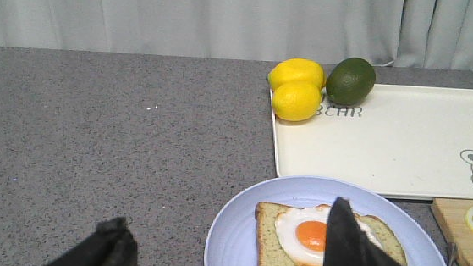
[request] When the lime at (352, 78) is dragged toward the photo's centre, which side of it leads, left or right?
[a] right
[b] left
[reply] b
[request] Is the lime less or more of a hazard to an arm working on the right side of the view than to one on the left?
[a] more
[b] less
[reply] a
